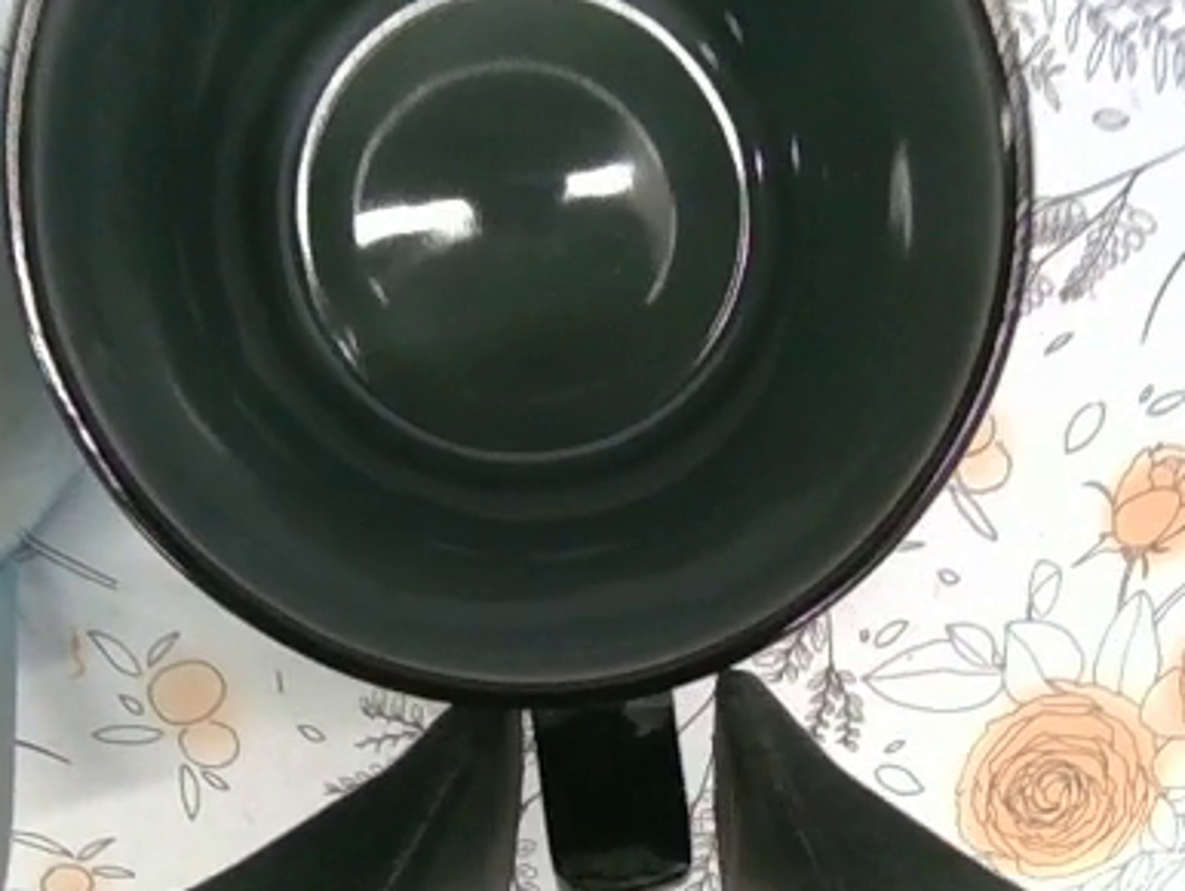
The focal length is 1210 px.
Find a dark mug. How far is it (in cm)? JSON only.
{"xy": [520, 176], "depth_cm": 13.3}
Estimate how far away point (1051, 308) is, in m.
0.201
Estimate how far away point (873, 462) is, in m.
0.113
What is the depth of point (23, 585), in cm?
19.5
